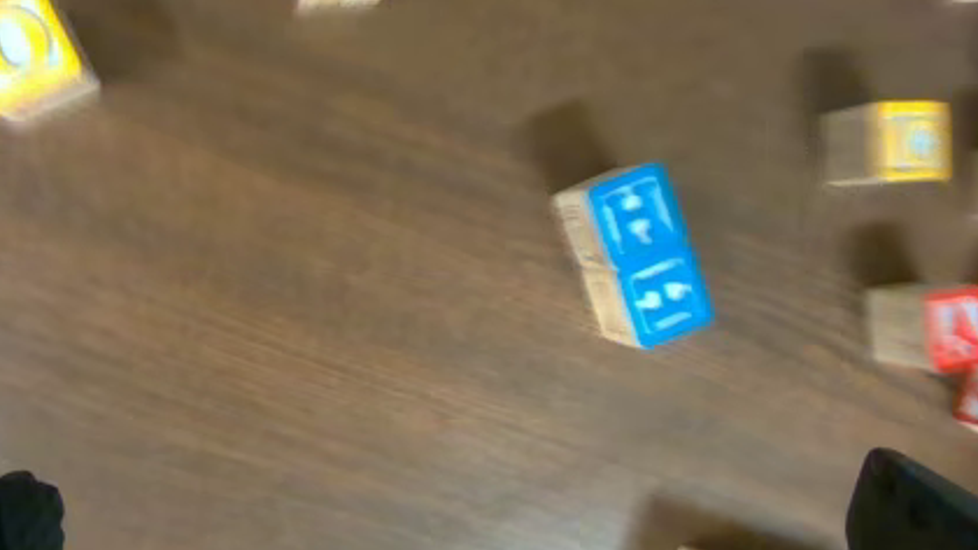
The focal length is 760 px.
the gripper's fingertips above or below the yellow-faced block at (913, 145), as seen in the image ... below
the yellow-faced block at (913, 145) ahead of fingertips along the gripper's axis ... 207 mm
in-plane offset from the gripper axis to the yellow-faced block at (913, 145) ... 187 mm right / 21 mm down
